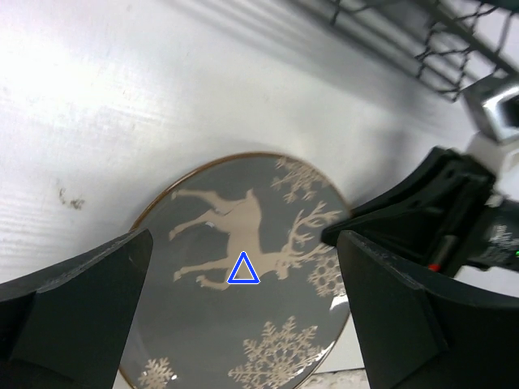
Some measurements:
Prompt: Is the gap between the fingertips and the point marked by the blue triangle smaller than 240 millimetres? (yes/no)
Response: Yes

